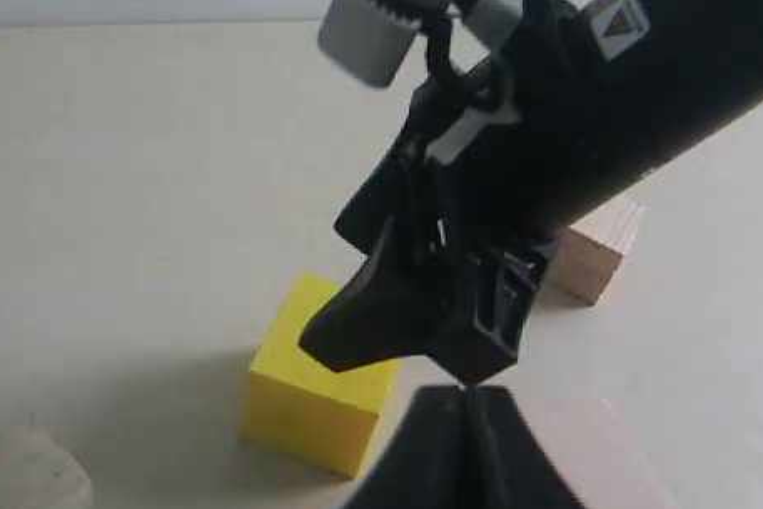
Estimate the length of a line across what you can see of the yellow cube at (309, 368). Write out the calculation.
True span ~ 6.1 cm
Endpoints: (260, 349), (388, 401)
Span in pixels = sqrt((388 - 260)**2 + (401 - 349)**2) = 138 px
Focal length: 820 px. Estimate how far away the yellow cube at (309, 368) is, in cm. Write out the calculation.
Distance from the camera = focal length * true span / span in pixels = 820 * 6.1 / 138 = 36.2 cm
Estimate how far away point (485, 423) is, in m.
0.102
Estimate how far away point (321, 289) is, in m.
0.391
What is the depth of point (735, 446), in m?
0.466
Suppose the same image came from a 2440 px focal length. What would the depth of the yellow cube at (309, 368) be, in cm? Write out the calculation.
Distance from the camera = focal length * true span / span in pixels = 2440 * 6.1 / 138 = 107.9 cm
